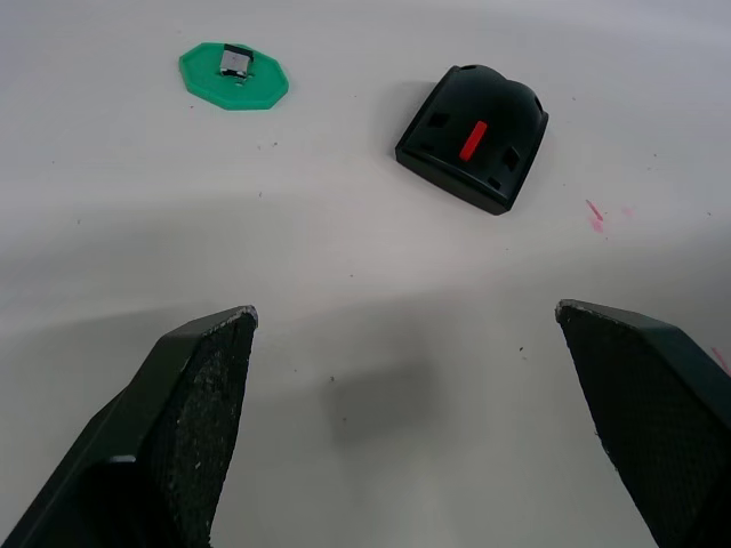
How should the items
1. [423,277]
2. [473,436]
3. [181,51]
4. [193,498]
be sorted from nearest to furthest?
[193,498], [473,436], [423,277], [181,51]

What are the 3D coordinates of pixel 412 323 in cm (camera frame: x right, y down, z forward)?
(1.6, 1.7, 15.4)

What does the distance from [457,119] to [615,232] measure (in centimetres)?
9.7

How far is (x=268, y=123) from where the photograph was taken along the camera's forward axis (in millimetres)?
198

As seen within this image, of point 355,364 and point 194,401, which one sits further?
point 355,364

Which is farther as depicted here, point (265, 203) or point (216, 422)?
point (265, 203)

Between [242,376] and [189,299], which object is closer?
[242,376]

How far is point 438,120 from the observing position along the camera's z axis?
0.656ft

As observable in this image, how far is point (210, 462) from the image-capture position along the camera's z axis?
0.238 ft

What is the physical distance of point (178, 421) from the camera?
6.2 cm

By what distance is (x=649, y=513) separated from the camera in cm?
7.0

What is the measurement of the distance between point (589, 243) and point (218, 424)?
0.621 feet

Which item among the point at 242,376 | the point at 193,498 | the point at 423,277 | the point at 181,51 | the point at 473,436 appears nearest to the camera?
the point at 193,498

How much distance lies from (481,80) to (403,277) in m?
0.114

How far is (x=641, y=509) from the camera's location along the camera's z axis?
7.2 cm

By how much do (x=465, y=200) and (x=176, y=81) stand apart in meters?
0.141

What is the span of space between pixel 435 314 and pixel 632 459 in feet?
0.288

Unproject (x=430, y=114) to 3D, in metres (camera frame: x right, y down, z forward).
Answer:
(0.028, -0.072, 0.203)

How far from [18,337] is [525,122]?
212 mm

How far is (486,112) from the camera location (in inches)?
7.99

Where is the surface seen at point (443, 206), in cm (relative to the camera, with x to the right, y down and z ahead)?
(3.4, -3.0, 19.9)

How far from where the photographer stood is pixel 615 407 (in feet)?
0.262

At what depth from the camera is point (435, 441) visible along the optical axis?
132 millimetres
